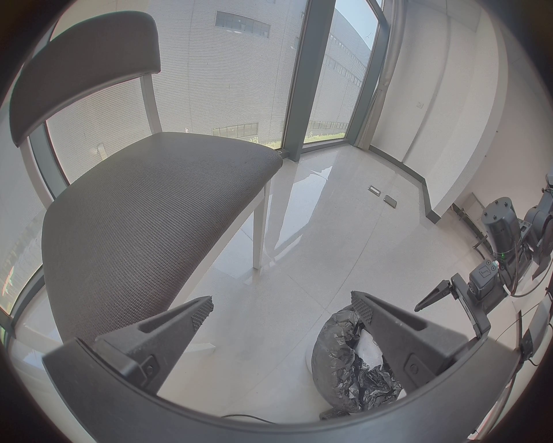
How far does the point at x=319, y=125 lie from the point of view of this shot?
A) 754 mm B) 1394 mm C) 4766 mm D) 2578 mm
B
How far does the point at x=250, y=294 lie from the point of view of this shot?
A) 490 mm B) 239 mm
A
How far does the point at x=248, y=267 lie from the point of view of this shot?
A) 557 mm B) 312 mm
A
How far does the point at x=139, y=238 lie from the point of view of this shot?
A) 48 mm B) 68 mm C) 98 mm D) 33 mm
C
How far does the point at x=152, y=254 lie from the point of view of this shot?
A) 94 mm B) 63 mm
A
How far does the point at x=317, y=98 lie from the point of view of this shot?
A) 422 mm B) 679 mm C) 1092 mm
C
